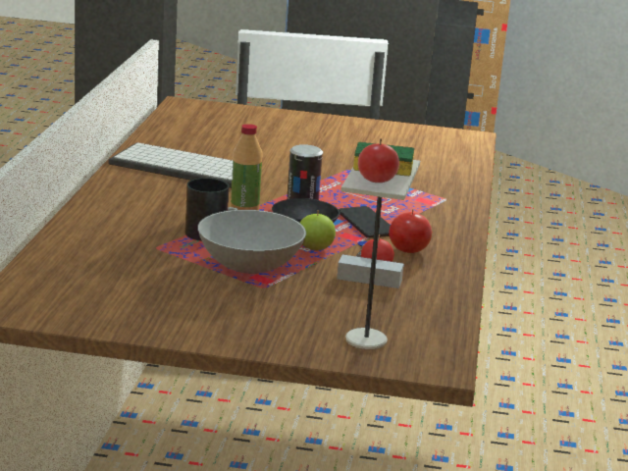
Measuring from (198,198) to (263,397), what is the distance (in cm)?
116.1

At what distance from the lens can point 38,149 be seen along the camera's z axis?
8.285ft

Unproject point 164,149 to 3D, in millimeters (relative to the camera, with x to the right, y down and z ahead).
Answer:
(-331, -190, 2928)

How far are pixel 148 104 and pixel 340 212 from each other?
2.762 ft

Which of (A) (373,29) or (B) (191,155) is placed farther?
(A) (373,29)

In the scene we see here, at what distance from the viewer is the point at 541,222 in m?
4.878

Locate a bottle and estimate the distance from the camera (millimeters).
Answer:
[246,171], 2611 millimeters

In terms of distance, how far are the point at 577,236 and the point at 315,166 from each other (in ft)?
7.609

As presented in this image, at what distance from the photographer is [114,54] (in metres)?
4.272

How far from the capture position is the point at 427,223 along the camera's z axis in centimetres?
249.6

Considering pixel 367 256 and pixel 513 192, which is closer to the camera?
pixel 367 256

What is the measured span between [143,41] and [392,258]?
2060mm

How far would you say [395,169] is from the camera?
198.9cm

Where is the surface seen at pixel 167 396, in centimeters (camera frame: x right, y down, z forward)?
(-38.6, 42.5, 348.4)

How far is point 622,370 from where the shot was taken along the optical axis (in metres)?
3.811

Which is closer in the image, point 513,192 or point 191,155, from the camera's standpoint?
point 191,155

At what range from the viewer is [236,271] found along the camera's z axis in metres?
2.377

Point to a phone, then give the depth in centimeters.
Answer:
(364, 221), 263.4 centimeters

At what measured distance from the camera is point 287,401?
3.505 m
